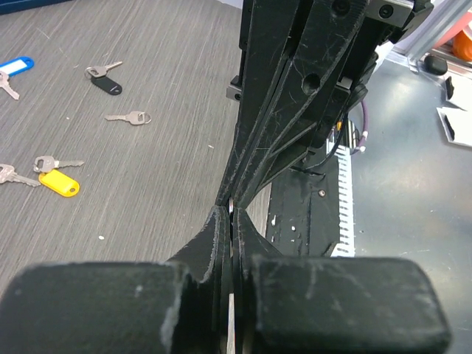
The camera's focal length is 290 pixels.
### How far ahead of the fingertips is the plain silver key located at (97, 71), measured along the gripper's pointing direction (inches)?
Approximately 12.2in

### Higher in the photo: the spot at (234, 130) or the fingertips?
The spot at (234, 130)

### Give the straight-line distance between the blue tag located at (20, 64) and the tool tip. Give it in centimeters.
Approximately 42.3cm

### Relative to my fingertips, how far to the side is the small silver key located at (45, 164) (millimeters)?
223mm left

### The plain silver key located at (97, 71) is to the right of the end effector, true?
No

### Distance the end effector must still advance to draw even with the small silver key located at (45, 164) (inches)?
Approximately 6.0in

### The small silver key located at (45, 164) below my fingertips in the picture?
No

